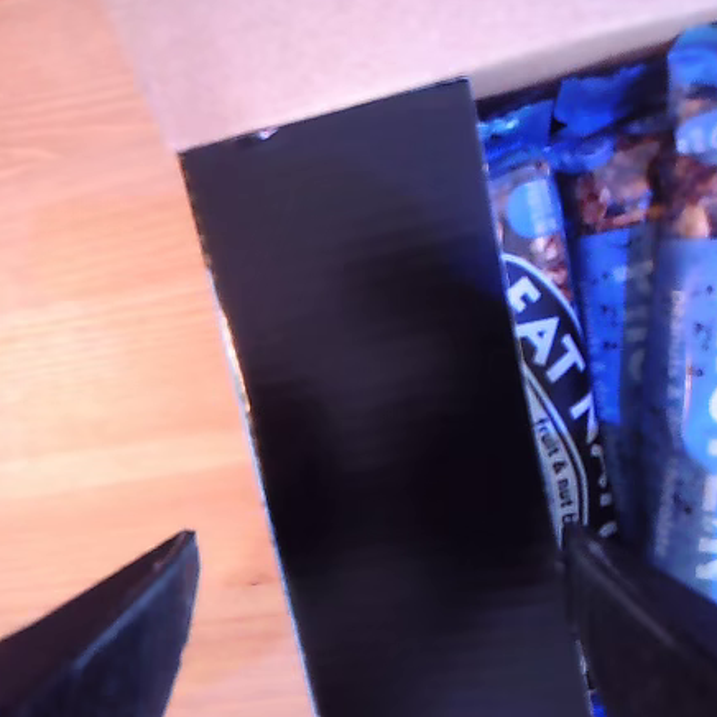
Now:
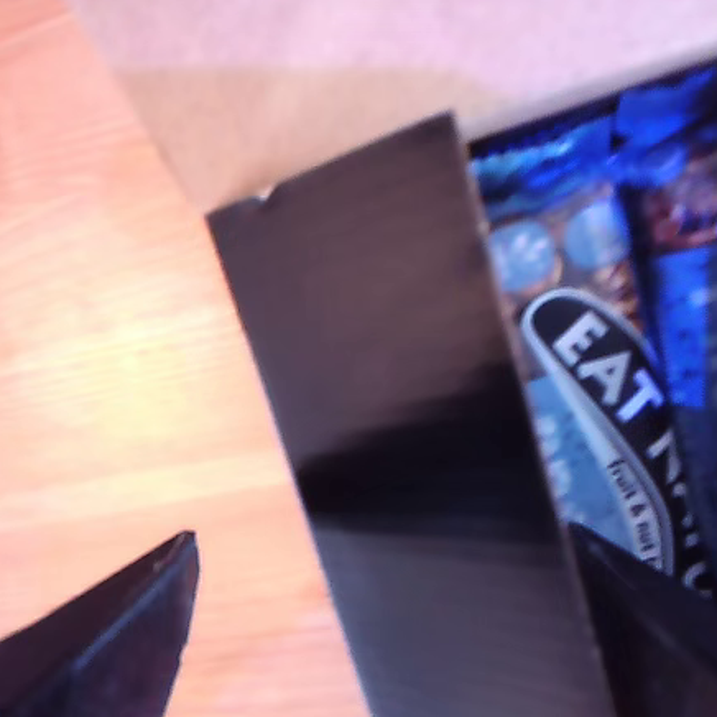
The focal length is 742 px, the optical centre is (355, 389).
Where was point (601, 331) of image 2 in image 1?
[534, 296]
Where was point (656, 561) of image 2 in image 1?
[574, 517]
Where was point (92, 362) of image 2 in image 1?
[26, 337]
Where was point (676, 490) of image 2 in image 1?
[593, 451]
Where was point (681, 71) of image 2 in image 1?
[614, 64]
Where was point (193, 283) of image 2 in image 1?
[138, 263]
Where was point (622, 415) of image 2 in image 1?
[549, 375]
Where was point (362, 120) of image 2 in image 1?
[335, 68]
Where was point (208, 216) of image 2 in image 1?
[183, 153]
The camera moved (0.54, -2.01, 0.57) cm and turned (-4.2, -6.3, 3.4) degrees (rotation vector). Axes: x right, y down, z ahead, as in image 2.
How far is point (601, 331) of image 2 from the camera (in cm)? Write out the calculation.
Match in image 1: (534, 296)
Lens distortion: small
Without the rotation = (534, 296) rotated by (4.2, 6.3, -3.4) degrees = (618, 223)
Disparity in y = 223 - 331 = -108 px
Pixels from centre = 223 - 389 = -166 px
Depth = (focal length * move down - pixels from centre * move ahead) / disparity = (742 * (-2.01) - (-166) * 0.57) / (-108) = (-1491.42 - (-94.62)) / (-108) = -1396.8 / (-108) = 12.9 cm
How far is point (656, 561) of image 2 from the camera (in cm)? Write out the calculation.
Match in image 1: (574, 517)
Lens distortion: small
Without the rotation = (574, 517) rotated by (4.2, 6.3, -3.4) degrees = (669, 450)
Disparity in y = 450 - 561 = -111 px
Pixels from centre = 450 - 389 = 61 px
Depth = (focal length * move down - pixels from centre * move ahead) / disparity = (742 * (-2.01) - 61 * 0.57) / (-111) = (-1491.42 - 34.77) / (-111) = -1526.19 / (-111) = 13.7 cm
